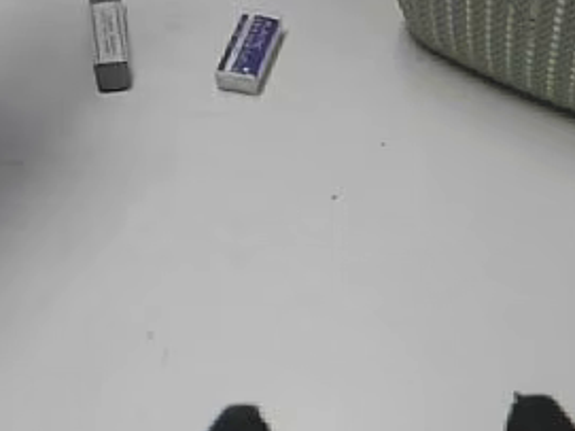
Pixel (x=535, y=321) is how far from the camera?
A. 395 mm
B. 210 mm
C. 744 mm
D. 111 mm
A.
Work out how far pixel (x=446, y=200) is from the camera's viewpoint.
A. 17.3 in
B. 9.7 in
A.
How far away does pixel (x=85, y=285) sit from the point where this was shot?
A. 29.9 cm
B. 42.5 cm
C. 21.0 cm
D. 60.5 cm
B.
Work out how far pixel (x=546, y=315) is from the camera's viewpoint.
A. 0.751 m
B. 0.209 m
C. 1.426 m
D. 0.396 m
D.
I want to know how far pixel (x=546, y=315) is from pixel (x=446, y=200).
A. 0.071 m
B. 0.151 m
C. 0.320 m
A.
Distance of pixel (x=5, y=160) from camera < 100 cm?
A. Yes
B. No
A.
